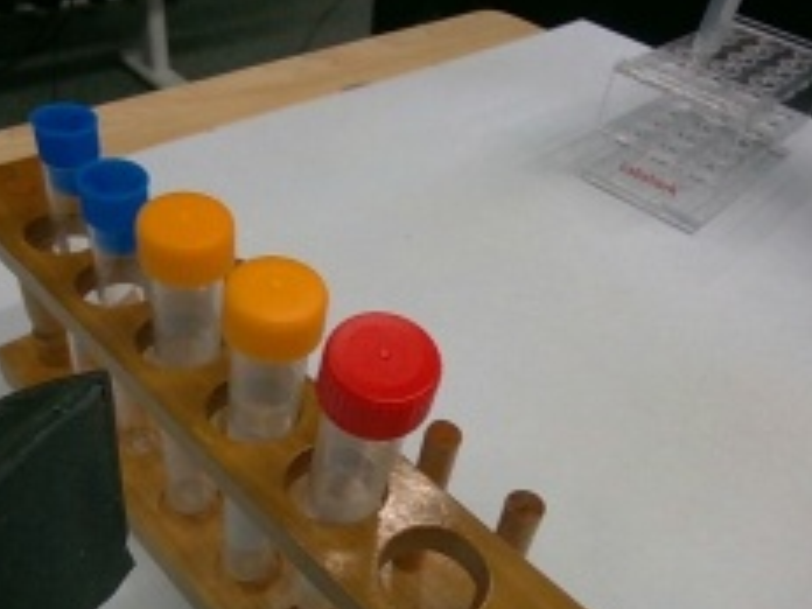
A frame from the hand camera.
Question: Would you mind estimating how wide the orange cap @ (274,299) is in centimeters? A rough figure will do.
Answer: 2cm

Question: The red cap @ (379,355) width in centimeters? A rough figure will do.
Answer: 2cm

